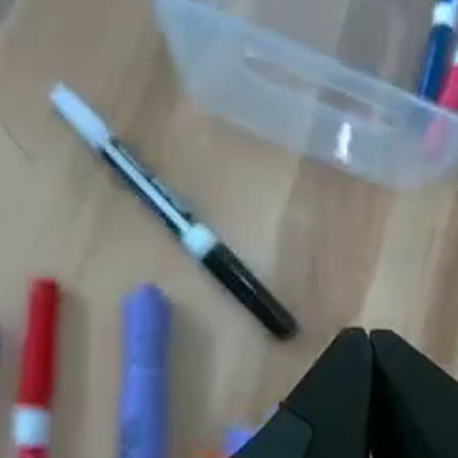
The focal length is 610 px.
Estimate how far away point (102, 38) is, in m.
0.26
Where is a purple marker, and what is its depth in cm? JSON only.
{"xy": [147, 308], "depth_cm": 22.3}
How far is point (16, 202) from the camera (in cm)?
23.7
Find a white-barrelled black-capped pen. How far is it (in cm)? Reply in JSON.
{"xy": [206, 247], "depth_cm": 23.6}
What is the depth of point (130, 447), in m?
0.21
